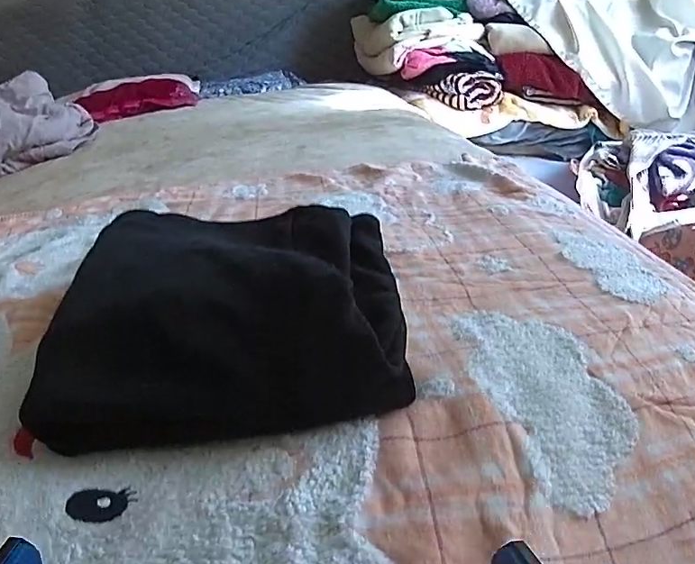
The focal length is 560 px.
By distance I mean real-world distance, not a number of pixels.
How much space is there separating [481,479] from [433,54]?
1.603 metres

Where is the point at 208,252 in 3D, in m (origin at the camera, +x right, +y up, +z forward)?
(-0.081, 0.019, 0.322)

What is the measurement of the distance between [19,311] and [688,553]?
0.485 m

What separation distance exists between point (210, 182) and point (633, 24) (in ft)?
5.345

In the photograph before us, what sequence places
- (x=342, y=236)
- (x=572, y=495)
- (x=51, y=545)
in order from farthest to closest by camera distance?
(x=342, y=236)
(x=572, y=495)
(x=51, y=545)

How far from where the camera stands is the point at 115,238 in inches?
15.02

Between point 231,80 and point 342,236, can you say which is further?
point 231,80

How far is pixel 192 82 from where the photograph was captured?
5.904ft

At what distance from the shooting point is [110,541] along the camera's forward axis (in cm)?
19.5

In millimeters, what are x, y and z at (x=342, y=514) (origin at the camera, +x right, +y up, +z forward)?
(-1, -94, 211)

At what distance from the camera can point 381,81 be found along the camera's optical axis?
184.6 centimetres

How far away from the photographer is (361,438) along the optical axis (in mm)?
252

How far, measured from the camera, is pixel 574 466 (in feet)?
0.776

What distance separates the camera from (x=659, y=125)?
61.42 inches

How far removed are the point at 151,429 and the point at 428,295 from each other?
0.224 meters

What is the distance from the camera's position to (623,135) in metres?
1.641

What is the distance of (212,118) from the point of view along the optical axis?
4.286 ft

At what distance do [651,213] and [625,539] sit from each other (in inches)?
50.45

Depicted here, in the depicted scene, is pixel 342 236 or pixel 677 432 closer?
pixel 677 432

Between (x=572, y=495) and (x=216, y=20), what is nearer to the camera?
(x=572, y=495)

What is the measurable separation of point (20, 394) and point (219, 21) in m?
1.932

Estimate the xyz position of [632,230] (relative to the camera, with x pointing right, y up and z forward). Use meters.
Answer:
(0.719, 0.160, 1.270)

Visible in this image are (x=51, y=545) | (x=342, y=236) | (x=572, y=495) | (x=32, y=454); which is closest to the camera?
(x=51, y=545)
